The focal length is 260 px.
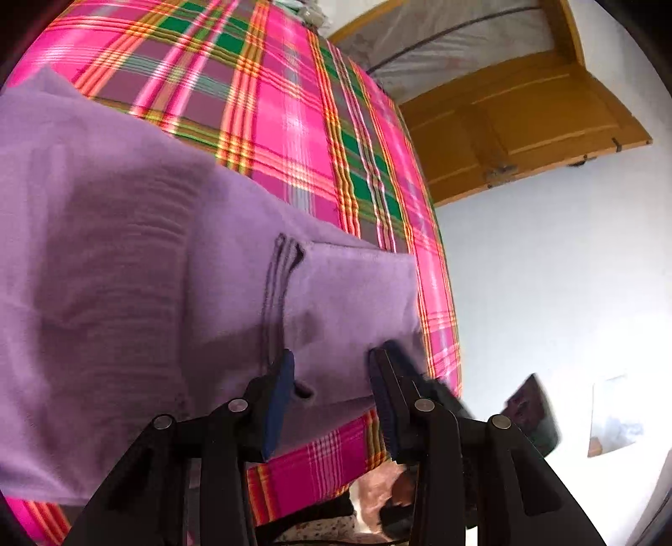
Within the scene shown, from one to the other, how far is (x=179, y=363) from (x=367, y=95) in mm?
563

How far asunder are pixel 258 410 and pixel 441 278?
426mm

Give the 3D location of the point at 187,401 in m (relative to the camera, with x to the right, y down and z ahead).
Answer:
(-0.070, 0.054, 0.100)

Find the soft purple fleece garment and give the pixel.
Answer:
(126, 252)

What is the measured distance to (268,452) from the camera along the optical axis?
70 millimetres

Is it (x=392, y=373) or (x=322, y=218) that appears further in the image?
(x=322, y=218)

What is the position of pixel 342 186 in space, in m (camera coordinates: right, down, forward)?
(0.009, -0.109, 0.263)

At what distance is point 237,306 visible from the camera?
134 millimetres

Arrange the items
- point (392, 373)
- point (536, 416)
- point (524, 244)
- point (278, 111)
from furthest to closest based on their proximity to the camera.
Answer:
point (524, 244) → point (278, 111) → point (536, 416) → point (392, 373)

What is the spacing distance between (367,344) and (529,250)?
1.322 m

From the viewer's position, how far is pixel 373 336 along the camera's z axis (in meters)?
0.210

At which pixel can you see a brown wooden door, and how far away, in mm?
(525, 121), 875 mm

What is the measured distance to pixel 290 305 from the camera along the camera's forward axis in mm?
153

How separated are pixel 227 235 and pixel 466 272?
140.3 cm

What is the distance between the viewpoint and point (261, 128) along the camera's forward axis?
0.191 m

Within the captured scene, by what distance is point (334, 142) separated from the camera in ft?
0.903

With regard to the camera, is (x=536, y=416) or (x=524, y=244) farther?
(x=524, y=244)

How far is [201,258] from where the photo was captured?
4.74 inches

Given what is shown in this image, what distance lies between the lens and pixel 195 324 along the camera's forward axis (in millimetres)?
113
